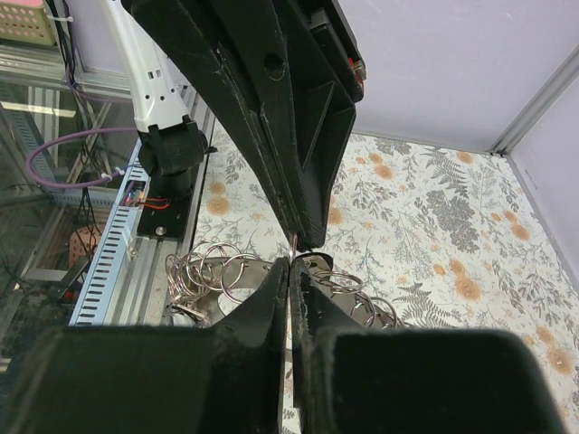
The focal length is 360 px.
What's the depth of pixel (107,60) in this frame?
Answer:
28.8 inches.
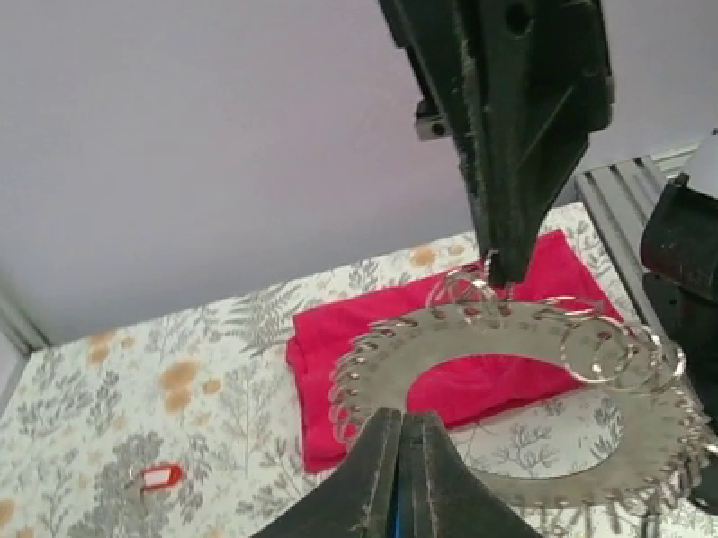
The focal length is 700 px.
What's the depth of pixel (288,474) in this frame?
Answer:
24.1 inches.
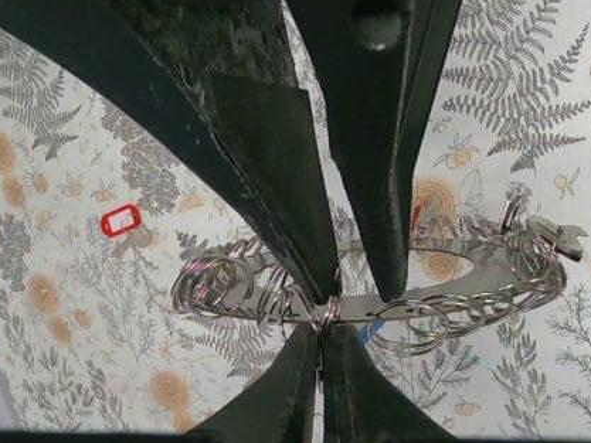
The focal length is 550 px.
What's the depth of pixel (238,353) in this frame?
Answer:
19.3 inches.
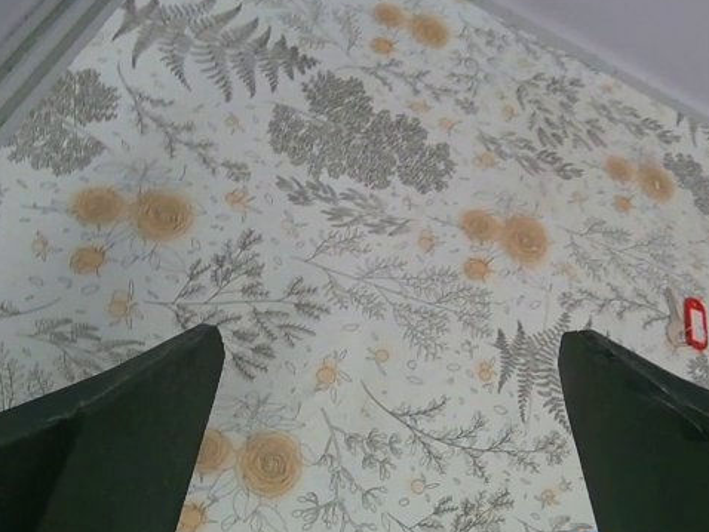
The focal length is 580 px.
What's the depth of pixel (325,276) in this frame?
Answer:
16.3 inches.
